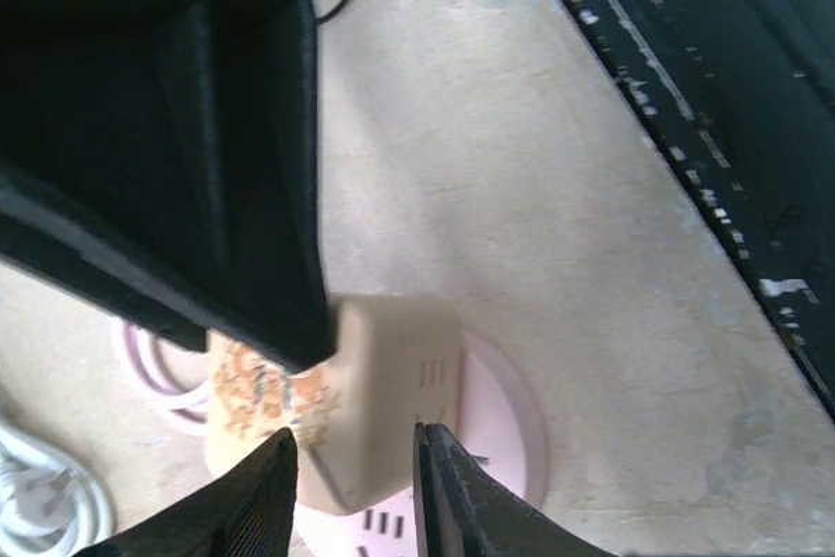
Suppose the photo is turned upside down. Does the round pink socket seen at (363, 543) end up nearer the top than the cream cube socket seen at (351, 405)? Answer: Yes.
If a level laser beam moves upward across the image from its bottom, which of the cream cube socket seen at (351, 405) or the round pink socket seen at (363, 543) does it cross first? Answer: The round pink socket.
